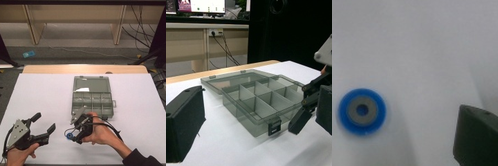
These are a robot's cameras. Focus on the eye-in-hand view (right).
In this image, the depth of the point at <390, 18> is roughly 6.9 in.
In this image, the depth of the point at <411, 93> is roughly 6.2 in.
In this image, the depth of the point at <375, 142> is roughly 5.6 in.
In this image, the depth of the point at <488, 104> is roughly 6.5 in.
